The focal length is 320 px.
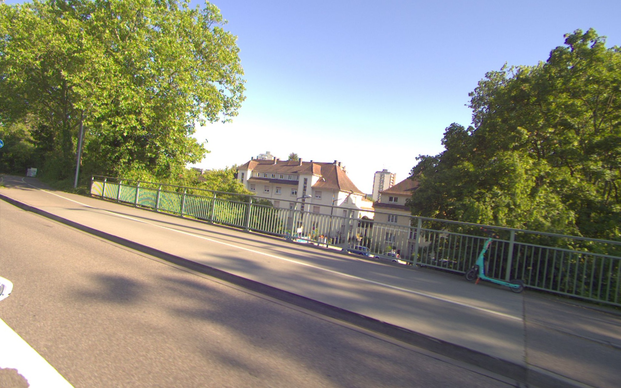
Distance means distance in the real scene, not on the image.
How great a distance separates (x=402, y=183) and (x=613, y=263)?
51.4m

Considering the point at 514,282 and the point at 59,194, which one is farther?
the point at 59,194

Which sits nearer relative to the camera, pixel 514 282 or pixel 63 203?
pixel 514 282

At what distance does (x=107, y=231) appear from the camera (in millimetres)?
8788

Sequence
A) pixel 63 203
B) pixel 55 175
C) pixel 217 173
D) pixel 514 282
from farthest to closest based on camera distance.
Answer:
1. pixel 55 175
2. pixel 217 173
3. pixel 63 203
4. pixel 514 282

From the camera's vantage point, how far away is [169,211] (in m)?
15.0

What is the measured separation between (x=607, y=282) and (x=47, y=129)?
50.2 metres

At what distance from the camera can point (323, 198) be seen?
62010 millimetres

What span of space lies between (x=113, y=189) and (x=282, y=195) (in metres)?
49.4

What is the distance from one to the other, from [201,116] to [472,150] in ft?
51.1

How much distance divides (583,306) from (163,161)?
20.2 m

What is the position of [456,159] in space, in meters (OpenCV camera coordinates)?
(7.11, -2.03, 15.64)

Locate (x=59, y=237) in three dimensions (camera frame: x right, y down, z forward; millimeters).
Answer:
(-6107, 811, 7707)

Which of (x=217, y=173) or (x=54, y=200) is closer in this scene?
(x=54, y=200)

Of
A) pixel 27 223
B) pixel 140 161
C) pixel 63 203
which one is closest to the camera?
pixel 27 223

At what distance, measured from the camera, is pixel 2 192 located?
17441mm

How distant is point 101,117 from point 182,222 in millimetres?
10572

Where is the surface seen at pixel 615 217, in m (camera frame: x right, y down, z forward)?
(9.98, 0.47, 10.50)

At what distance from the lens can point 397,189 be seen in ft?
185

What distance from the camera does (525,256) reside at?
24.2ft

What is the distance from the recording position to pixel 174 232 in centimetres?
977

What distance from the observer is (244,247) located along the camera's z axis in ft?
28.3

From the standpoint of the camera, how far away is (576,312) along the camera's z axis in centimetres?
595
